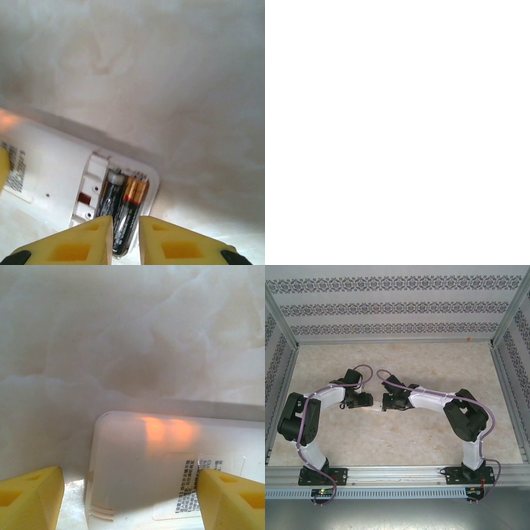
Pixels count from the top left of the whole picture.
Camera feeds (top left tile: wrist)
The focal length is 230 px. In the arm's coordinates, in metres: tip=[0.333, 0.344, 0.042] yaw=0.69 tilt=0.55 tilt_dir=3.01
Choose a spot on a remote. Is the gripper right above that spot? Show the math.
Remote: pixel (49, 167)
Going straight down, the gripper lands at: (143, 208)
Error right in the image ≈ -0.051 m
Error up in the image ≈ 0.019 m
Image right, in the arm's axes = (cos(yaw), sin(yaw)) = (cos(0.69), sin(0.69)) = (0.771, 0.637)
Image up, in the arm's axes = (-sin(yaw), cos(yaw)) = (-0.637, 0.771)
Move = error right × image right + error up × image up = -0.051 × (0.771, 0.637) + 0.019 × (-0.637, 0.771) = (-0.051, -0.018) m
Target = tip + move = (0.333, 0.344) + (-0.051, -0.018) = (0.282, 0.326) m
Distance to move = √((-0.051)² + (-0.018)²) = 0.054 m
Lined up (within 0.02 m)? 0.054 ≥ 0.02, so no
